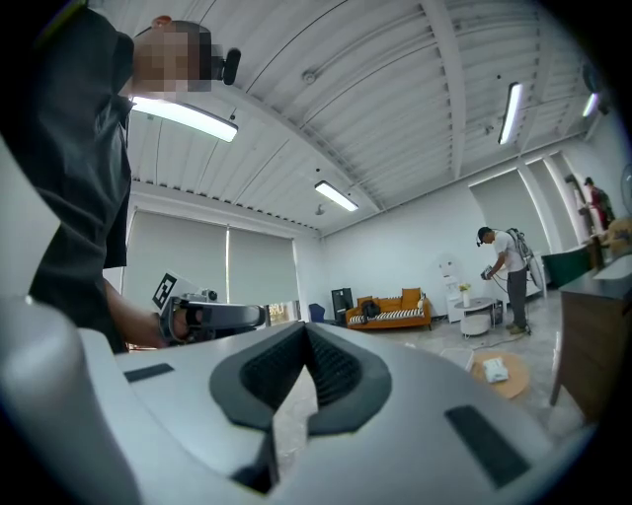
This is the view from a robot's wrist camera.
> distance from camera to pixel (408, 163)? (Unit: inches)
85.0 inches
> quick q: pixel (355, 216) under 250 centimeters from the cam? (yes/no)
no
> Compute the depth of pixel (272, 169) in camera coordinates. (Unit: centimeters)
206.6 centimeters
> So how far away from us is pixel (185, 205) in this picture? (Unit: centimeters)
208.1 centimeters
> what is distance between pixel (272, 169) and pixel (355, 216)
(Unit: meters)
2.559 meters
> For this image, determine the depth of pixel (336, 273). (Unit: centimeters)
427.9 centimeters
